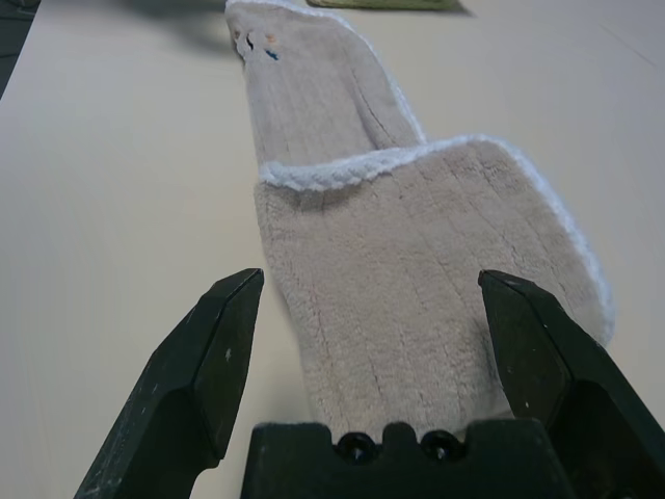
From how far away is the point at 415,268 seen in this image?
0.183 meters

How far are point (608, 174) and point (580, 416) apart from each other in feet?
0.901

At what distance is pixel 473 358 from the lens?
16.0 cm

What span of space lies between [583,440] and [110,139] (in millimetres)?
238

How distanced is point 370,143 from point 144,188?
0.131 meters

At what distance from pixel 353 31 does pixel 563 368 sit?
1.089ft

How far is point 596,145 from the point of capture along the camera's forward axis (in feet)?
1.016

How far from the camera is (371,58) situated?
1.054 feet

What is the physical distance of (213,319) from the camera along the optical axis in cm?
9.0

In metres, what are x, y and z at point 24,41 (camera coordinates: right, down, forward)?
(-0.198, -0.133, 0.267)

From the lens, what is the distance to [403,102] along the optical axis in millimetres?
291

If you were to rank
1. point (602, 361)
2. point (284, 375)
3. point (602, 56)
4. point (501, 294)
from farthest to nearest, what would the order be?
point (602, 56) > point (284, 375) > point (501, 294) > point (602, 361)

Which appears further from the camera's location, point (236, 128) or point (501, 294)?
point (236, 128)

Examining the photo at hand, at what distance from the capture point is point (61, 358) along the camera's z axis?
0.149 m

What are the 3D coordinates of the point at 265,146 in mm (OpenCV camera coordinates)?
(-36, -58, 238)

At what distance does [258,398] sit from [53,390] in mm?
71

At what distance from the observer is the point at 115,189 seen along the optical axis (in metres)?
0.200

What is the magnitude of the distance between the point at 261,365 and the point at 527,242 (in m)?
0.125

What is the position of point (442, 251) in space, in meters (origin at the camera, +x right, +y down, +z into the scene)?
(0.051, 0.002, 0.184)

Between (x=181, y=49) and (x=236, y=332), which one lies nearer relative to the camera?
(x=236, y=332)

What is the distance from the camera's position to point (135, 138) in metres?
0.224

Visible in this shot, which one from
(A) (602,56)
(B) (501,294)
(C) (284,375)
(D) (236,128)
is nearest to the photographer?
(B) (501,294)
